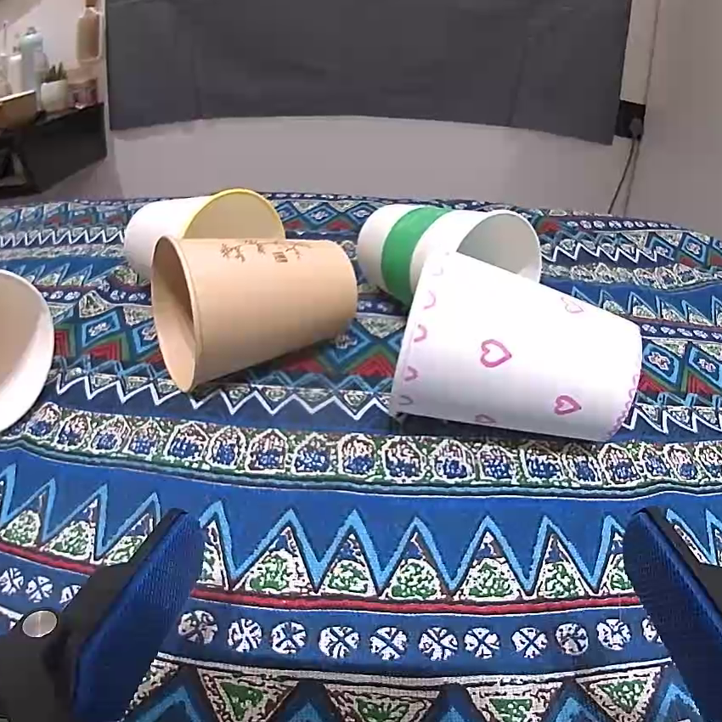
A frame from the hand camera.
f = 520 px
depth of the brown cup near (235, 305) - 20.5 cm
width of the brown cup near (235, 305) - 5.6 cm
